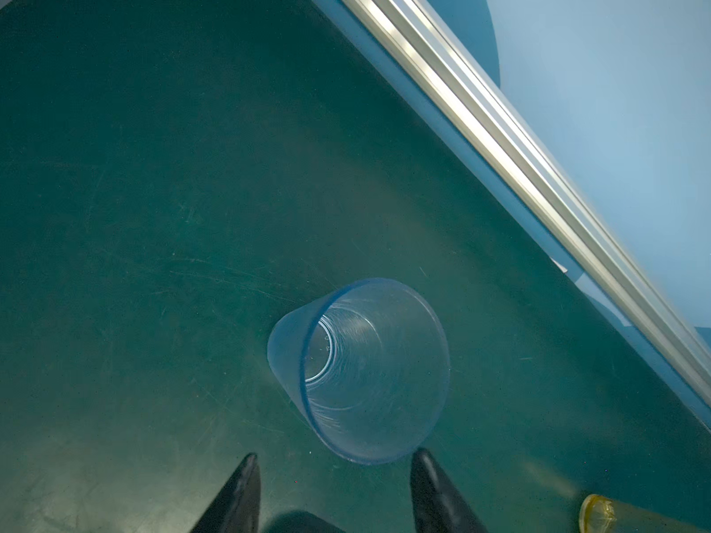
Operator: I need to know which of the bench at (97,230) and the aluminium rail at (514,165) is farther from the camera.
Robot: the aluminium rail
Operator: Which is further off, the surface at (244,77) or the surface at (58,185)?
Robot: the surface at (244,77)
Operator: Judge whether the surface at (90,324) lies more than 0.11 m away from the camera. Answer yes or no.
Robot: yes
